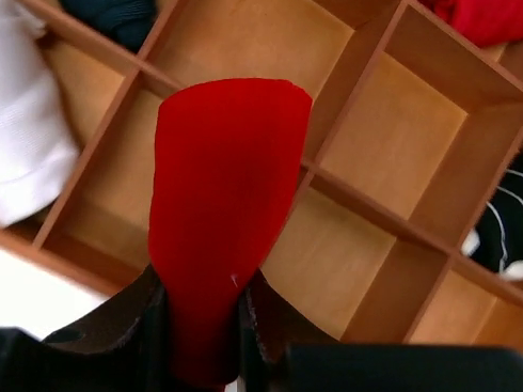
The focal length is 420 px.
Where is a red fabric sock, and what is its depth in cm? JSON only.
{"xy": [230, 138], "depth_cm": 9.5}
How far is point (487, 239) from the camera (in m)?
0.210
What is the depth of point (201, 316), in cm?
8.7
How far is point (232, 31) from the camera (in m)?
0.210
